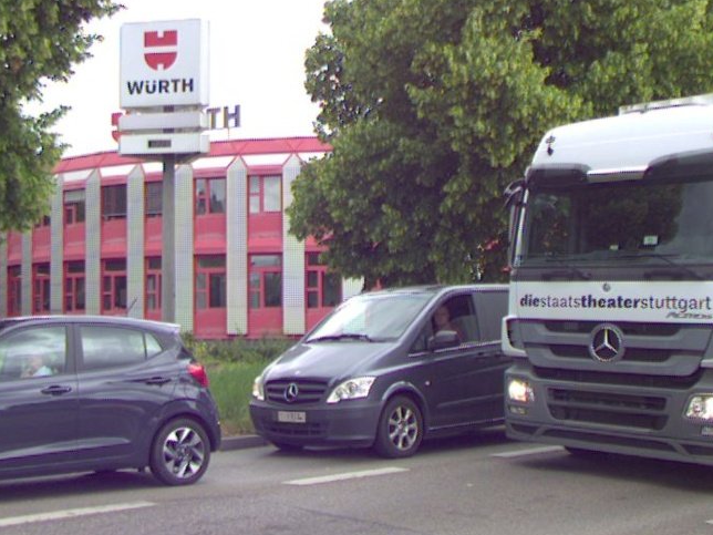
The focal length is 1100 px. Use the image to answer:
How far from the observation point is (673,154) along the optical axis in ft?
33.3

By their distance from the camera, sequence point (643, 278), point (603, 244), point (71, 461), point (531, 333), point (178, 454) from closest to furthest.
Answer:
point (71, 461)
point (178, 454)
point (643, 278)
point (531, 333)
point (603, 244)

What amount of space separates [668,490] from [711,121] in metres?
3.10

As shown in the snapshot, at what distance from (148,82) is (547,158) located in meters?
17.4

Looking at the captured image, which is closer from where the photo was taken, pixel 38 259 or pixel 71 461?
pixel 71 461

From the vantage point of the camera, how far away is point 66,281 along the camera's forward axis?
43370mm

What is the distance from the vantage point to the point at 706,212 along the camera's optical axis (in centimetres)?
1198

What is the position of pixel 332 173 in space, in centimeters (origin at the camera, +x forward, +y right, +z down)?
(1951, -46, -159)

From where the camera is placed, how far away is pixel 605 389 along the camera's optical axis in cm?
1026

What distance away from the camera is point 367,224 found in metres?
19.3

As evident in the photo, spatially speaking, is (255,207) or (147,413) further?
(255,207)

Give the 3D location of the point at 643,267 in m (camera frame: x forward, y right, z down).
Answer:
(10.02, 2.47, 0.00)

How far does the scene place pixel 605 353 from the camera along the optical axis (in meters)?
10.3

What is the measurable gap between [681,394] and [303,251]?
30.4 m

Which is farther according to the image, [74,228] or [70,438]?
[74,228]

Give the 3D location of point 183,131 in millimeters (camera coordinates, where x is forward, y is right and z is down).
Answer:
(26598, -4265, -3213)

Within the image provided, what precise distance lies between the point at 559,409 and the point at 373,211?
928 centimetres

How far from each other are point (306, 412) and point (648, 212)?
13.2ft

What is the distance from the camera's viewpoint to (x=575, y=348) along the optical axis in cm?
1064

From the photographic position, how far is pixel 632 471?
33.6 feet

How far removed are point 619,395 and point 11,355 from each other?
5.54m

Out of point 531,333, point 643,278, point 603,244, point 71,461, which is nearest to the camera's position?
point 71,461

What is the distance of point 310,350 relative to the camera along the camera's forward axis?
12207 mm
